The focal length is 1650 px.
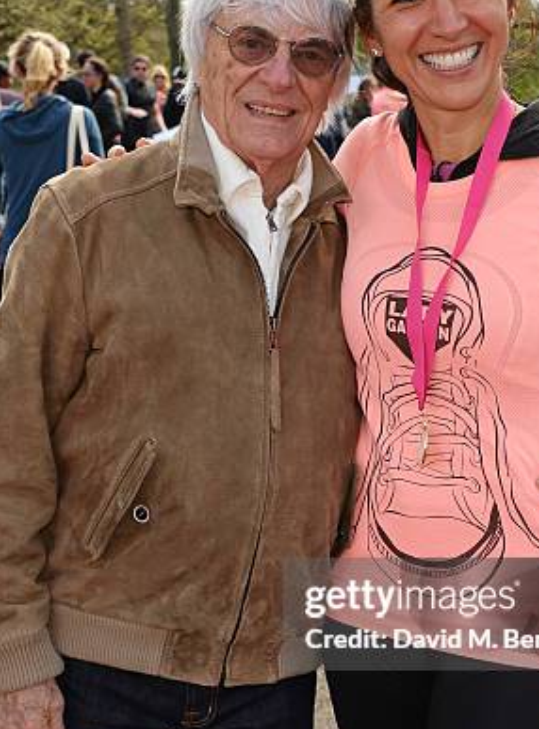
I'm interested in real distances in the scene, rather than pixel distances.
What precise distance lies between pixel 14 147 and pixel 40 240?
6675mm

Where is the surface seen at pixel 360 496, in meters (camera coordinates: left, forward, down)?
(-0.14, 2.54, 0.20)

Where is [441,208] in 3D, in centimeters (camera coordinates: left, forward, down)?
(-26, 248, -23)

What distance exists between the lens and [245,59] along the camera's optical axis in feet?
8.15

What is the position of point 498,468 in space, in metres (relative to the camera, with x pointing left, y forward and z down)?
(-0.34, 2.42, 0.15)

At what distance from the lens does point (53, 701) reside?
2.44m

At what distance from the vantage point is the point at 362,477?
253 centimetres

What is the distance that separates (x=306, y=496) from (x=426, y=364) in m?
0.27

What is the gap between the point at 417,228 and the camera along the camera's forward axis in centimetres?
249

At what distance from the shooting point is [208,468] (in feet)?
7.89

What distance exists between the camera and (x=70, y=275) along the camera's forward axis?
7.75 feet

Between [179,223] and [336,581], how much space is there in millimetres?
600

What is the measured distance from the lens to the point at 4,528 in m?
2.40

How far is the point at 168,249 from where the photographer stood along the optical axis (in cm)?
240

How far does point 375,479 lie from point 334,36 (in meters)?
0.68

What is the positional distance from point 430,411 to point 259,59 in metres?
0.59

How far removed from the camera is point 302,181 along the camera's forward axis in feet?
8.35

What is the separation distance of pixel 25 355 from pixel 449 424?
627 millimetres
